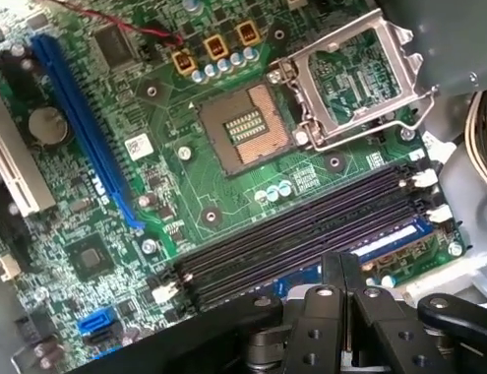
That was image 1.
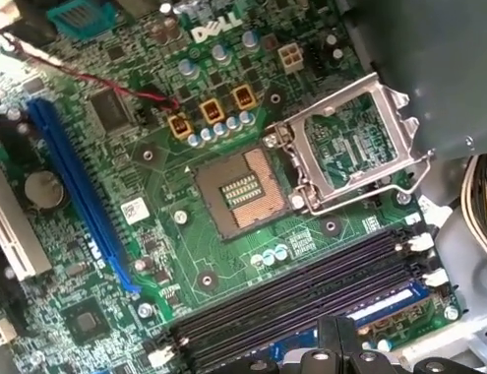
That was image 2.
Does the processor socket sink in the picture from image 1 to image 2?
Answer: yes
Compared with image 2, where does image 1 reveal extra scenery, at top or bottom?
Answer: bottom
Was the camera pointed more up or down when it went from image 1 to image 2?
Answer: up
